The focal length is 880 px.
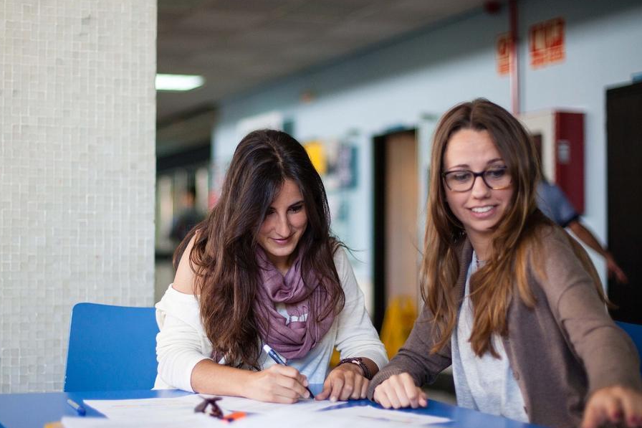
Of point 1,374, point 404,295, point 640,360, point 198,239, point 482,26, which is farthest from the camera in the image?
point 404,295

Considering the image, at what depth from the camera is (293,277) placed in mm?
2082

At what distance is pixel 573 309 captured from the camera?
150 cm

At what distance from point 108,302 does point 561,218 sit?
9.93ft

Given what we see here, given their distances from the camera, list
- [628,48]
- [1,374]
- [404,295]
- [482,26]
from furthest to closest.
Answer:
[404,295] → [482,26] → [628,48] → [1,374]

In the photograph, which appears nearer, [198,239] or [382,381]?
[382,381]

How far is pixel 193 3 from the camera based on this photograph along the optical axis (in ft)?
21.4

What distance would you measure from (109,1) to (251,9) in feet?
13.5

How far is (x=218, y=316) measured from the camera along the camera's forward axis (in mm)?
1957

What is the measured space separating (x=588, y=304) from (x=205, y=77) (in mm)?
8519

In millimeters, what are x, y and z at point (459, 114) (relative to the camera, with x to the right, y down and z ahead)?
(276, -198, 1775)

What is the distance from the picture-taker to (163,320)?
6.74 feet

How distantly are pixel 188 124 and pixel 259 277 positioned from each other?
10861mm

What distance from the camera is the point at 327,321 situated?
2.07 m

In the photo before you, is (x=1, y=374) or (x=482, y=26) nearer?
(x=1, y=374)

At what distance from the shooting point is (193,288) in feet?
6.60

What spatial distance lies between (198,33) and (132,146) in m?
5.00

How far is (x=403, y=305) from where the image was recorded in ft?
25.4

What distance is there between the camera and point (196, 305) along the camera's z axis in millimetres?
1994

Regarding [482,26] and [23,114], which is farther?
[482,26]

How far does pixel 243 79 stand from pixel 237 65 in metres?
0.84

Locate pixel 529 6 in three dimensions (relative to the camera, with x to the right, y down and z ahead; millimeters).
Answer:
(1468, -1466, 6332)

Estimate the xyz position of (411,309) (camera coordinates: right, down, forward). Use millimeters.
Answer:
(761, 803, 7429)
